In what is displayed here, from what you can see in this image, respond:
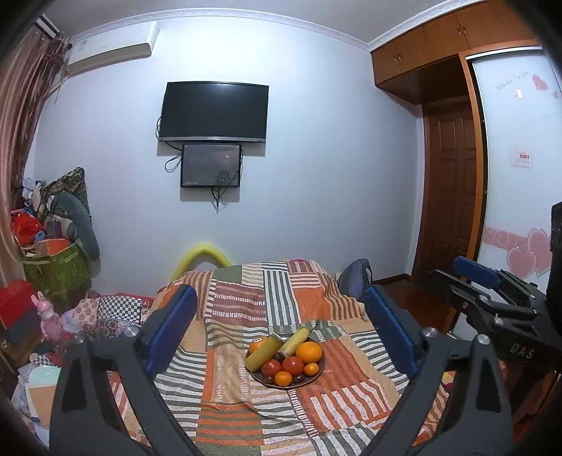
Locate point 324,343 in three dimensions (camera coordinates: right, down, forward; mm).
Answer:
(118, 325, 528)

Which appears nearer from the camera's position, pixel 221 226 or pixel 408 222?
pixel 221 226

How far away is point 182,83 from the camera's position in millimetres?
1120

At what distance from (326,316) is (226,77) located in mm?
1615

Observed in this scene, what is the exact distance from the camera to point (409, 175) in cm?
196.3

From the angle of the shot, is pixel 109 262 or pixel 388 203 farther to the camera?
pixel 388 203

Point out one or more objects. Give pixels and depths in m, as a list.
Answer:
- patchwork striped blanket (337, 403): 0.313 m
- fruit plate (318, 374): 0.401 m
- patchwork bedspread (246, 305): 0.675 m
- wall television (214, 112): 1.244 m

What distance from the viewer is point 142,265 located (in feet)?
4.387

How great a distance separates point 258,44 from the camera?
1262 mm

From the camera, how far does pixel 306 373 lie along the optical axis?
1.316 feet

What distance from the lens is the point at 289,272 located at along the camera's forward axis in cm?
89.5

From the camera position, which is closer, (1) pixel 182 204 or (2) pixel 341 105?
(1) pixel 182 204

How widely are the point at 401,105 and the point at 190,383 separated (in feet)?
8.600

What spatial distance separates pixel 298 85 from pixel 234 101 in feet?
1.806

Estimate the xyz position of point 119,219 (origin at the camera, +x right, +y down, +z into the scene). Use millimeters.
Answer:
(-1153, -55, 1227)

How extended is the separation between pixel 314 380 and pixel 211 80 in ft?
5.705

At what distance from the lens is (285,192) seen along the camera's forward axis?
1.579 m

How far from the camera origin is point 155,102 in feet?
3.765
